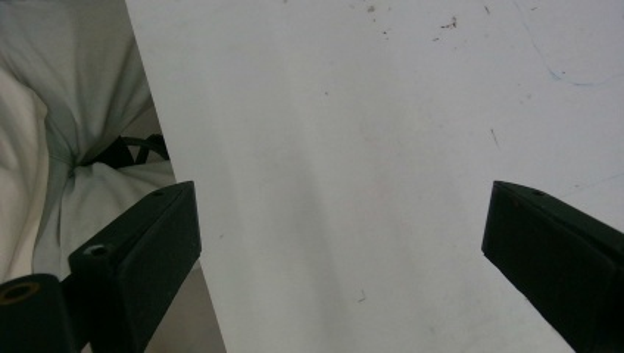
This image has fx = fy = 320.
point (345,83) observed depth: 24 cm
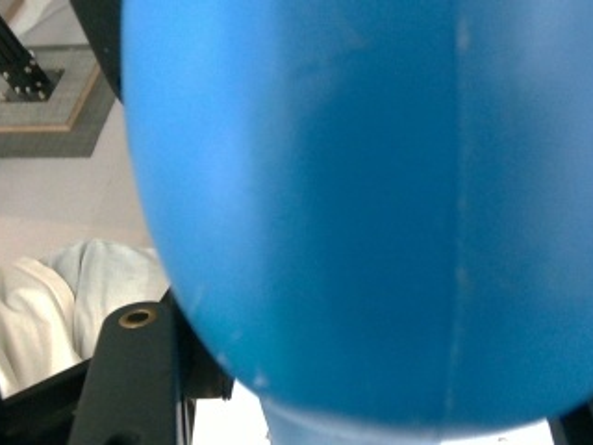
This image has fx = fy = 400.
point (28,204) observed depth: 114 cm
